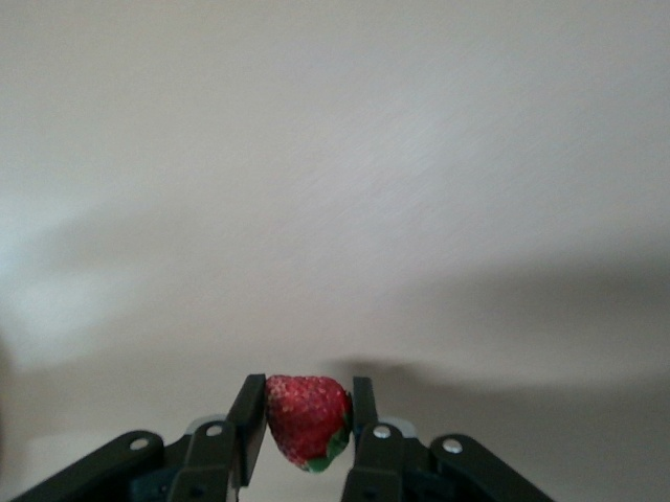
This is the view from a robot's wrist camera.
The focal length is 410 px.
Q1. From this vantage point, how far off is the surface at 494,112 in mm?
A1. 164

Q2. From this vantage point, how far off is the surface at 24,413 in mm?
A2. 299

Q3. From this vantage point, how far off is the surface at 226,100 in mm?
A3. 213

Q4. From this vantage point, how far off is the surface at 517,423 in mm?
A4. 168

